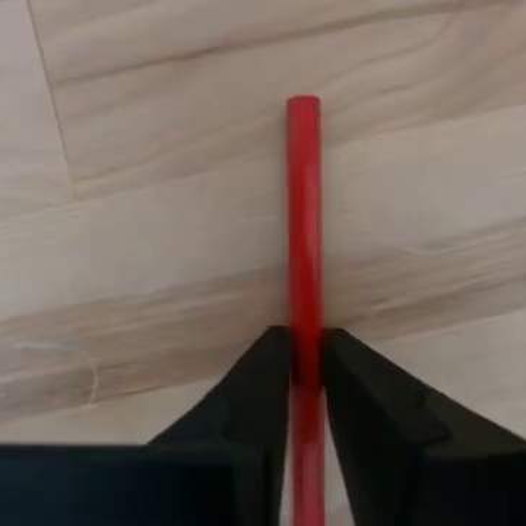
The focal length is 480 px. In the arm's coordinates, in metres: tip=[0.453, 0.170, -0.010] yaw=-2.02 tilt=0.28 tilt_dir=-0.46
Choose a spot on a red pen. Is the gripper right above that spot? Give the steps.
Red pen: at (301, 219)
Going straight down, the gripper lands at: (302, 345)
Error right in the image: about -0.002 m
Error up in the image: about 0.029 m
Image right, in the arm's axes = (cos(yaw), sin(yaw)) = (cos(-2.02), sin(-2.02)) = (-0.434, -0.901)
Image up, in the arm's axes = (-sin(yaw), cos(yaw)) = (0.901, -0.434)
Move = error right * image right + error up * image up = -0.002 * (-0.434, -0.901) + 0.029 * (0.901, -0.434) = (0.027, -0.011) m
Target = tip + move = (0.453, 0.170) + (0.027, -0.011) = (0.480, 0.159) m
Length of the move = sqrt(0.027^2 + (-0.011)^2) = 0.029 m
Lined up (within 0.02 m)? 0.029 >= 0.02, so no
